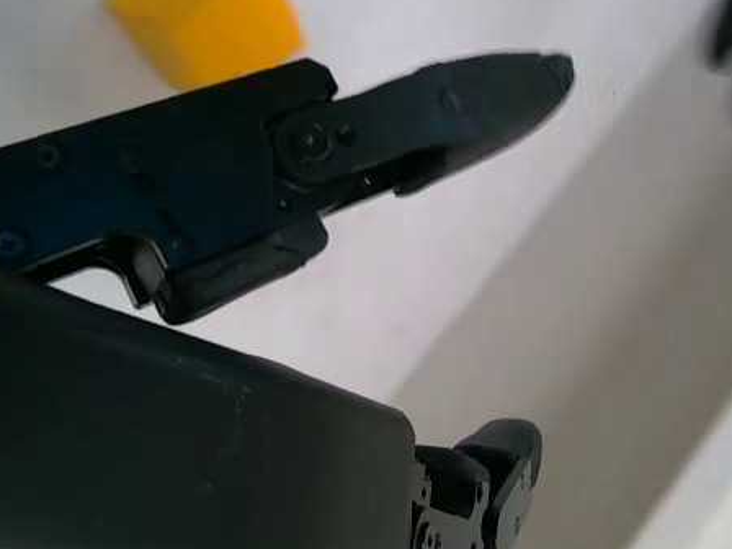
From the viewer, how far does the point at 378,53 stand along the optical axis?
39.9cm

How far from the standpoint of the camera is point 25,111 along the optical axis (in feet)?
0.847

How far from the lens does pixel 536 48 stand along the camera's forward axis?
1.800 feet

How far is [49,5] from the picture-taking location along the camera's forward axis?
0.796 ft

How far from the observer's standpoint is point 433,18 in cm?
42.2

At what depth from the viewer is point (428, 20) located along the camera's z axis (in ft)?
1.380

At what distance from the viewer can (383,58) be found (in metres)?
0.406

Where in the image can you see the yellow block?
(206, 7)

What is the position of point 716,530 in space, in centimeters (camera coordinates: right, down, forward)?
(37.3, 27.2, 68.7)

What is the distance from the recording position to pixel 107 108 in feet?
0.932
